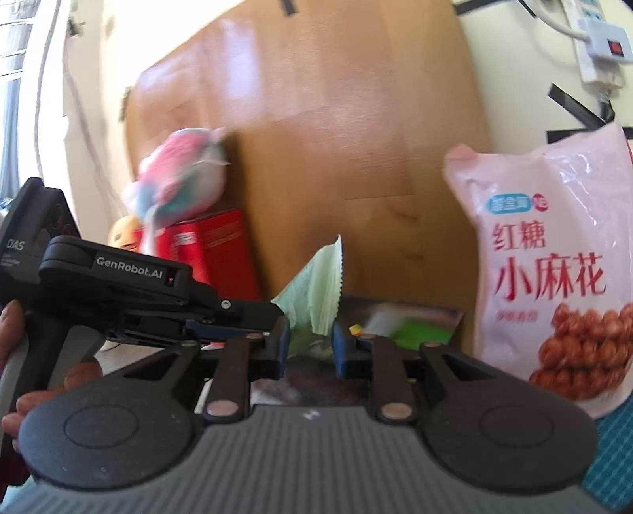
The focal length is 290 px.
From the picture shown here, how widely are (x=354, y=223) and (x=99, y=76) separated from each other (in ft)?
2.988

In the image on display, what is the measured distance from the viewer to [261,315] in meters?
0.160

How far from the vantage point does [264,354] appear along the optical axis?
0.091m

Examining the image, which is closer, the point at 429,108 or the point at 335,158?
the point at 429,108

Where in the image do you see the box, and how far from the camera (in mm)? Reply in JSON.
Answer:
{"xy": [415, 320], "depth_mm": 267}

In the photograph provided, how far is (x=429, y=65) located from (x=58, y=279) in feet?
1.165

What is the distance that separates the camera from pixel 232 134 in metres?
0.422

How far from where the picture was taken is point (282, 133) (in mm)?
372

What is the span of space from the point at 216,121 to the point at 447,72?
0.351 metres

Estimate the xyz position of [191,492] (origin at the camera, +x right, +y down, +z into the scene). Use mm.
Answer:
(-19, 38, 33)

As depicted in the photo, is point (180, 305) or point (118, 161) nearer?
point (180, 305)

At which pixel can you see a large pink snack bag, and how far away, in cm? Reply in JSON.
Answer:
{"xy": [553, 276], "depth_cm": 15.3}

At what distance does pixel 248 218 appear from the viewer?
45.6 centimetres

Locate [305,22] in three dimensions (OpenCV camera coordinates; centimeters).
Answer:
(-0.5, -30.5, 30.1)

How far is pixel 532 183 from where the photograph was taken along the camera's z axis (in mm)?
172

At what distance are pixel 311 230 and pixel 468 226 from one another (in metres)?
0.204

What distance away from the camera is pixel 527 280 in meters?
0.166

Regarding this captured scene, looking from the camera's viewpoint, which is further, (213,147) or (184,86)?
(184,86)

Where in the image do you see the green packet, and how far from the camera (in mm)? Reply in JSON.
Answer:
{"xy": [317, 292], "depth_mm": 138}

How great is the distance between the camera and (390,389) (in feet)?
0.209

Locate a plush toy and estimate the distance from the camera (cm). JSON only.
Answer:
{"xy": [178, 186], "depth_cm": 35.0}
